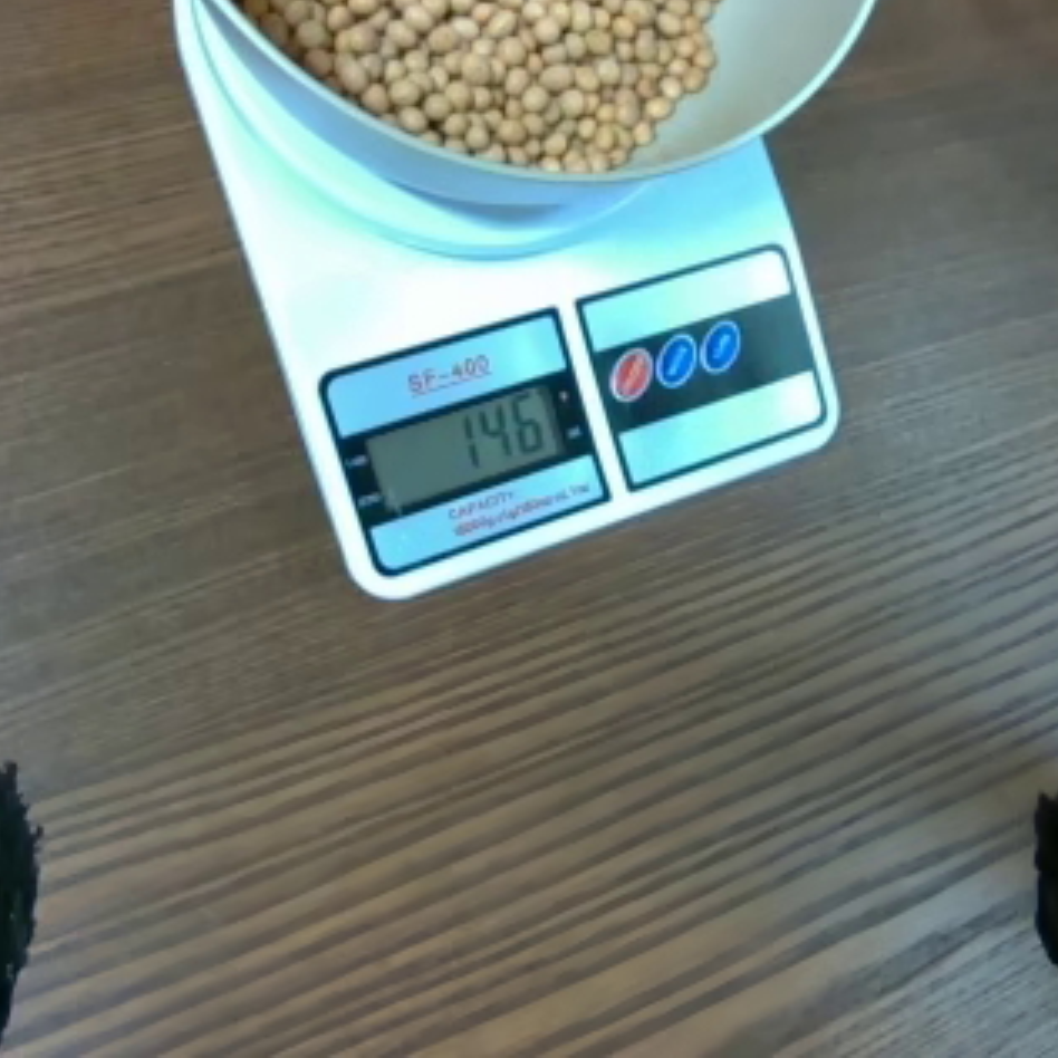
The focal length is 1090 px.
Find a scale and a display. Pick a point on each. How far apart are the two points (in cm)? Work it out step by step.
Scale: at (554, 359), depth ≈ 29.8 cm
Display: at (480, 440), depth ≈ 29.1 cm
Difference in the image plane ≈ 2.9 cm
Depth difference = 29.8 - 29.1 = 0.7 cm
Total distance = √(difference in the image plane² + depth difference²) = √(2.9² + 0.7²) = 3.0 cm
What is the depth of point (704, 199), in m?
0.312
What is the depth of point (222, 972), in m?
0.276
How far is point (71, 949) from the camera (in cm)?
26.7
